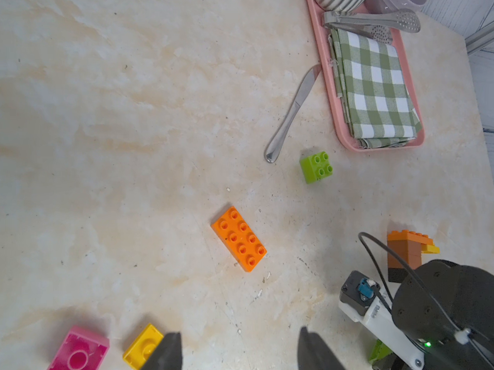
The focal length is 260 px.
If this image loads line by line from the bottom up, which of the long orange brick at pixel (240, 238) or the yellow brick at pixel (141, 346) appears on screen first? Answer: the yellow brick
If someone who confuses left with right were asked to point at the object on the left here, which would they point at, the long orange brick at pixel (240, 238) or the yellow brick at pixel (141, 346)? Answer: the long orange brick
Which way, left or right, should you tell someone standing behind the camera and facing the same way to turn so the yellow brick at pixel (141, 346) is straight ahead? Answer: left
Which direction, as seen by the camera, would carry the magenta brick at pixel (76, 358) away from the long orange brick at pixel (240, 238) rather than toward it: right or left? Answer: left
Rotate this image 180 degrees: would the long orange brick at pixel (240, 238) then appear lower than the magenta brick at pixel (76, 358)? Answer: yes
